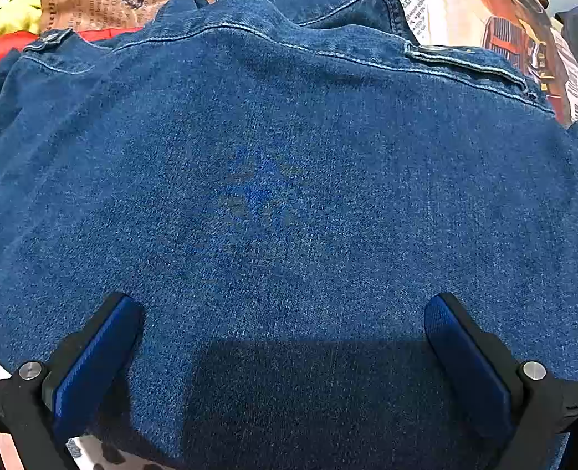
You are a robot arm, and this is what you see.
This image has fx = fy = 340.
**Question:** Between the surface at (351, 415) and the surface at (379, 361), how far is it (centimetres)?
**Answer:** Just about 2.0 cm.

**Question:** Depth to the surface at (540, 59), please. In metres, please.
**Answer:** It's roughly 0.264 m from the lens.

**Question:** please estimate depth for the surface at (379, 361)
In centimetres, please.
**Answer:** It's roughly 10.4 cm from the lens.

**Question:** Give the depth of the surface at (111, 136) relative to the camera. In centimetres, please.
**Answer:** I'd estimate 14.1 cm.

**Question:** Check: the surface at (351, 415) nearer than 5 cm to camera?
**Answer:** nope

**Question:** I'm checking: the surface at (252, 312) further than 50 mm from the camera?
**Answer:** yep

